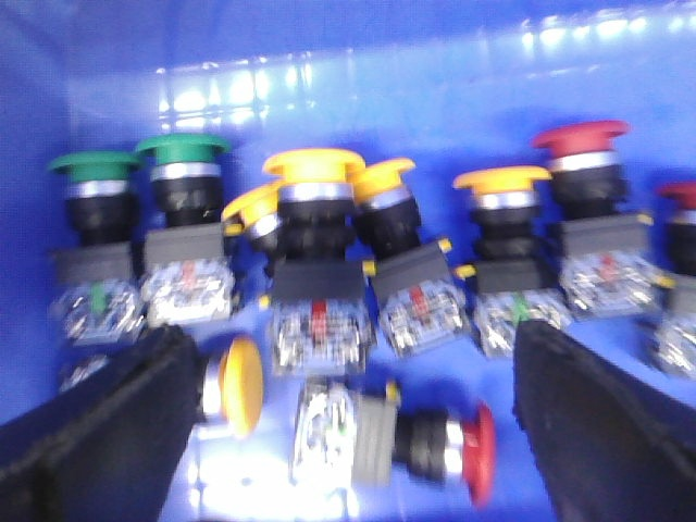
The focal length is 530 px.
- In standard image pixel coordinates, would the check x(the yellow button near (235,386)) > x(the red button near (435,439)) pass?
- No
- If the yellow button near (235,386) shifted slightly left in the frame, would the horizontal distance between the yellow button near (235,386) and the red button near (435,439) shrink?
- No
